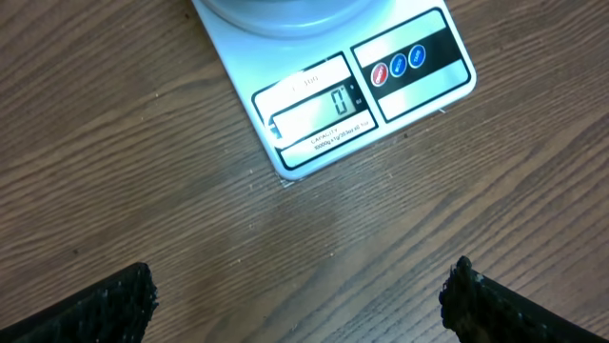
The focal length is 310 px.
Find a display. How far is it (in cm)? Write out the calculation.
Pixel: (314, 114)
Endpoints: (273, 133), (351, 97)
Span in pixels = √((351 - 273)² + (133 - 97)²) = 86 px
Physical span ≈ 5.6 cm
Distance = focal length × physical span / span in pixels = 310 × 5.6 / 86 = 20.2 cm
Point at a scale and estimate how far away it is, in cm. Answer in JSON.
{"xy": [345, 67], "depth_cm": 20.4}
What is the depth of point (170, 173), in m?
0.216
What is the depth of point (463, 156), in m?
0.220
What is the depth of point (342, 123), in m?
0.204
